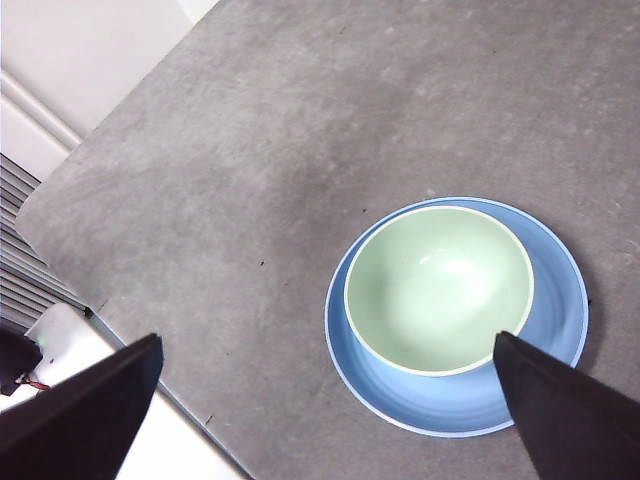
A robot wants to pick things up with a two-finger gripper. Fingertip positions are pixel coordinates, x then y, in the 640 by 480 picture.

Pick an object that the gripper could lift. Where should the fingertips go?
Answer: [[475, 263], [496, 213]]

